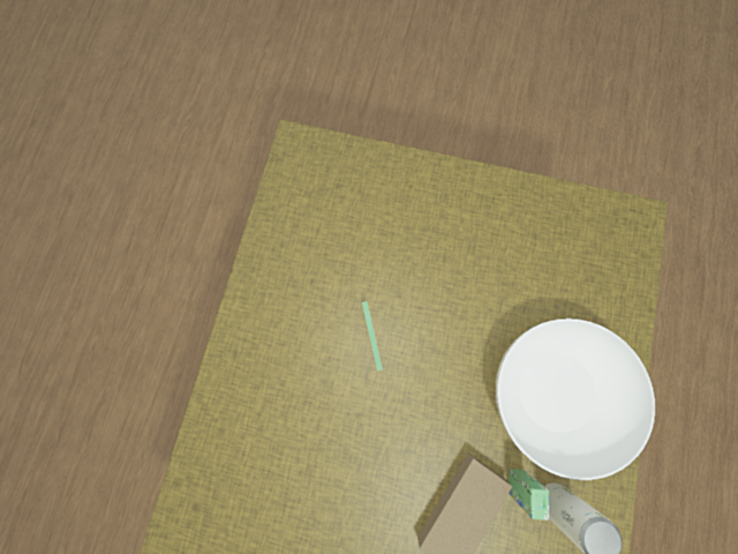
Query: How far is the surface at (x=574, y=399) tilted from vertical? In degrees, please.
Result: 90 degrees
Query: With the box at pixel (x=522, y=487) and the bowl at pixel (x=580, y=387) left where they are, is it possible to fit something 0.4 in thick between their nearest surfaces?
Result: Yep
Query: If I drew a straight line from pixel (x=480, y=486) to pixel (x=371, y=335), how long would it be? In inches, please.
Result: 11.2 in
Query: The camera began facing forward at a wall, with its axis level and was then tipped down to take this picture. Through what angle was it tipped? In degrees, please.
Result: 79 degrees
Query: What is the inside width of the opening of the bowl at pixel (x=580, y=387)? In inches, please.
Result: 9.0 in
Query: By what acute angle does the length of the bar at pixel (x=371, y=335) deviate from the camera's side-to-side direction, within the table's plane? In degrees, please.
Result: 77 degrees
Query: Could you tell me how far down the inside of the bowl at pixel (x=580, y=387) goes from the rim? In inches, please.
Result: 2.3 in
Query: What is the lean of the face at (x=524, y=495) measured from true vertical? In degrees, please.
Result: 0 degrees
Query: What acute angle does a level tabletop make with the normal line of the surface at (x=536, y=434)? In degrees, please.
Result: 63 degrees
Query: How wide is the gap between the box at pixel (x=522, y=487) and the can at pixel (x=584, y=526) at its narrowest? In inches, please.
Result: 0.8 in
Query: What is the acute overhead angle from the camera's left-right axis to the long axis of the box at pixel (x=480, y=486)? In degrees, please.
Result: 55 degrees
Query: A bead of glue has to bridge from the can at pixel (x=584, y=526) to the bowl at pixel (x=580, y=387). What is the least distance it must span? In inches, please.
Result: 1.0 in
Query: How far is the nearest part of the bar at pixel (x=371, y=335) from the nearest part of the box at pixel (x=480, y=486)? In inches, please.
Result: 7.6 in
